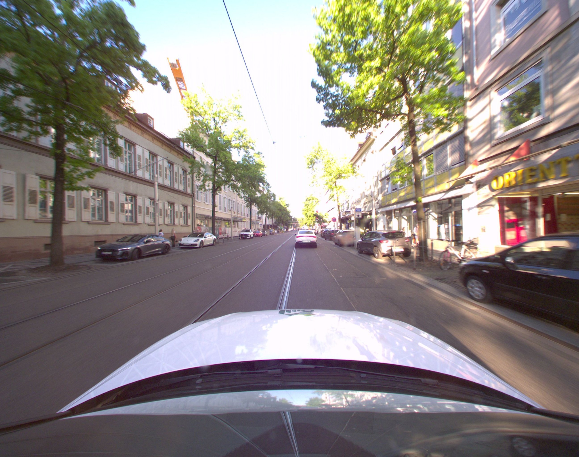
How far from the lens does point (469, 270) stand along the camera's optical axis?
4.75 m

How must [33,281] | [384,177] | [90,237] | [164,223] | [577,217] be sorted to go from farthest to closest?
[164,223] > [384,177] > [90,237] > [577,217] > [33,281]

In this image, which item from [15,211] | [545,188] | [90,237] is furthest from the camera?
[90,237]

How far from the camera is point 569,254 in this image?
3212 millimetres

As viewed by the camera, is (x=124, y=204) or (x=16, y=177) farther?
(x=124, y=204)

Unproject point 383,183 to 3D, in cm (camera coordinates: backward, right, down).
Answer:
(-2210, 914, -440)

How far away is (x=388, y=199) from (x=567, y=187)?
1341 centimetres

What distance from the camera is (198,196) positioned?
31211 mm

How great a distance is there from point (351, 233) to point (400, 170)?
957 centimetres

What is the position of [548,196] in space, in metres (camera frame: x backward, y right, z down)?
(-9.73, 11.43, -1.38)

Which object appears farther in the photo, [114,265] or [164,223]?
[164,223]

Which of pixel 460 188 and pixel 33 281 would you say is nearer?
pixel 33 281

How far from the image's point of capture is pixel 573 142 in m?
5.88

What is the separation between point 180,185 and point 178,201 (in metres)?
1.99

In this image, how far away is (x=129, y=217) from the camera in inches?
734

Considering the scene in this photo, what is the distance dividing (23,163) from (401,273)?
1885 centimetres

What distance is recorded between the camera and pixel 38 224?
1186cm

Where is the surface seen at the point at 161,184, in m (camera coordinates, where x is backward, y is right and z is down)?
(-22.51, -13.75, -4.42)

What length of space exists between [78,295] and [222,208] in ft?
118

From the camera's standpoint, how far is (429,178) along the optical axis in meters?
14.3

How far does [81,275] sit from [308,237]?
12.5 metres

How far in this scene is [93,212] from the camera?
50.7ft

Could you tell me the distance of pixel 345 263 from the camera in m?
9.45
